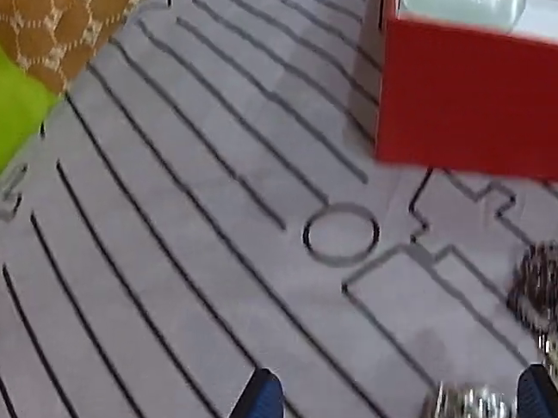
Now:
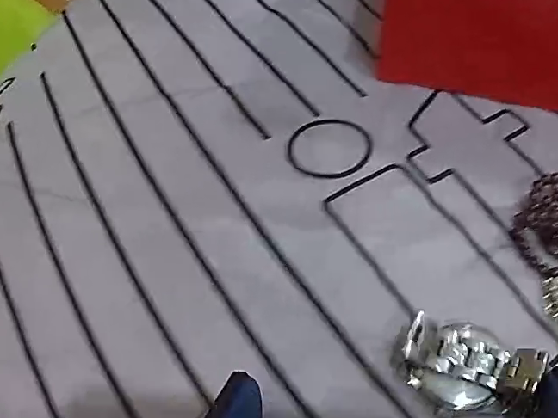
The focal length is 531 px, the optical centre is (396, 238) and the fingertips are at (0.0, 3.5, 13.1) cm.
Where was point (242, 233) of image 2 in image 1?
[274, 320]
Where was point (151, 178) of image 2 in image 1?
[184, 272]
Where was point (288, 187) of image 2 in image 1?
[309, 275]
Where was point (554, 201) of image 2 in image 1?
[543, 269]
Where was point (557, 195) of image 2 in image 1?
[546, 263]
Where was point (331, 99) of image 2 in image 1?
[337, 186]
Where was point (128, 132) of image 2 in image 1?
[154, 227]
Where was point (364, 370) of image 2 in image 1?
out of view
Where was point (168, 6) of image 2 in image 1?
[170, 92]
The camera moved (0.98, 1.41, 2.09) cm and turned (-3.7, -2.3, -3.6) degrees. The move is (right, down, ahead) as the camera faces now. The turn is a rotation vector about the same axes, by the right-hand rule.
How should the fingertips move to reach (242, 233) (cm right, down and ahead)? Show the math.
Same point in image 1: (274, 320)
Lens distortion: small
With the camera's turn undone = (274, 320) rotated by (3.7, 2.3, 3.6) degrees = (293, 278)
Shift in x = 293 - 242 = 51 px
Pixels from centre = 293 - 396 = -103 px
Depth = (focal length · move right - pixels from centre · move ahead) / shift = (531 · 0.98 - (-103) · 2.09) / 51 = (520.38 - (-215.27)) / 51 = 735.65 / 51 = 14.4 cm
Right of the camera = (x - centre x) · depth / focal length = (242 - 396) · 14.4 / 531 = -4.2 cm
Down from the camera = (y - centre y) · depth / focal length = (233 - 238) · 14.4 / 531 = -0.1 cm
From the fingertips = (right, down, depth) - fingertips = (-4.2, -0.1, 14.4) - (0.0, 3.5, 13.1) = (-4.2, -3.6, 1.3) cm
If I closed now, would that point be between the fingertips? no
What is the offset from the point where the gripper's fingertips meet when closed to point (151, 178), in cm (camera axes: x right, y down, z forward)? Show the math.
Same point in image 1: (184, 272)
Lens distortion: too large to triangulate
Depth ≈ 14.8 cm
Right of the camera ≈ -7.4 cm
Down from the camera ≈ -1.8 cm
From the fingertips = (right, down, depth) - fingertips = (-7.4, -1.8, 14.8) - (0.0, 3.5, 13.1) = (-7.4, -5.3, 1.7) cm
If I closed now, would that point be between the fingertips? no
